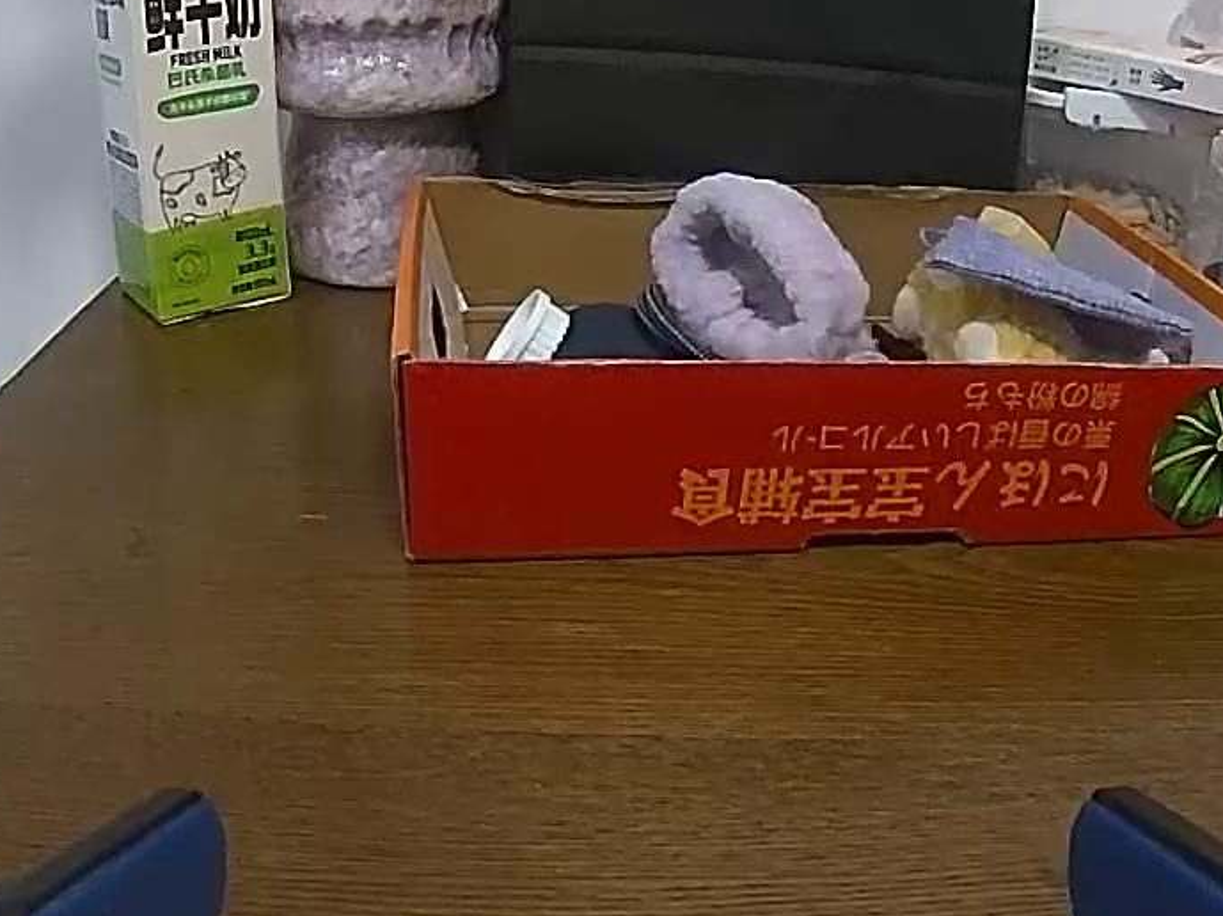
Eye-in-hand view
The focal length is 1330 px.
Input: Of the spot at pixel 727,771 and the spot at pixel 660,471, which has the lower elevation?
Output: the spot at pixel 727,771
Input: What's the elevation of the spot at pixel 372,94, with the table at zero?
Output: 10.5 cm
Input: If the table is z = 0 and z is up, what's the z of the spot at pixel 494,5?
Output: 14.3 cm
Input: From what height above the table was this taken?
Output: 22.4 cm
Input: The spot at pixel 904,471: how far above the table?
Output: 3.3 cm
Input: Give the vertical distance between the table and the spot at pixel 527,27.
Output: 13.5 cm
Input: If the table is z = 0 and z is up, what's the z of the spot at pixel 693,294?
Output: 5.7 cm
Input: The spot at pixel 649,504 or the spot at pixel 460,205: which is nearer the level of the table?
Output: the spot at pixel 649,504
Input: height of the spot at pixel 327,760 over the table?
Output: 0.0 cm
